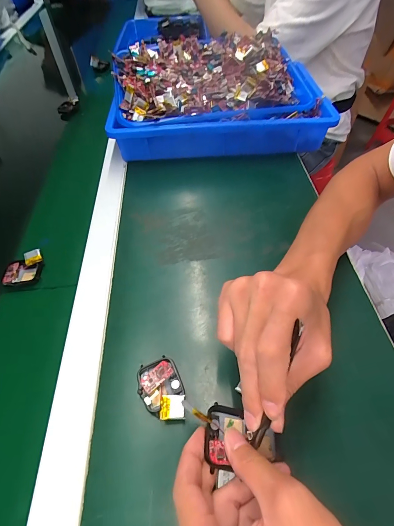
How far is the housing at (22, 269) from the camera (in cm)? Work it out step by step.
Opposite edges: (1, 280), (43, 264)
Real span: about 5.8 cm
Span in the image = sqrt((43 - 1)^2 + (280 - 264)^2) = 45 px
Focal length: about 290 px
Depth = focal length * real span / span in the image = 290 * 5.8 / 45 = 37.4 cm
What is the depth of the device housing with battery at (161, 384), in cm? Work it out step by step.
Opposite edges: (163, 356), (163, 421)
Real span: about 6.0 cm
Span in the image = 421 - 356 = 65 px
Depth = focal length * real span / span in the image = 290 * 6.0 / 65 = 26.8 cm
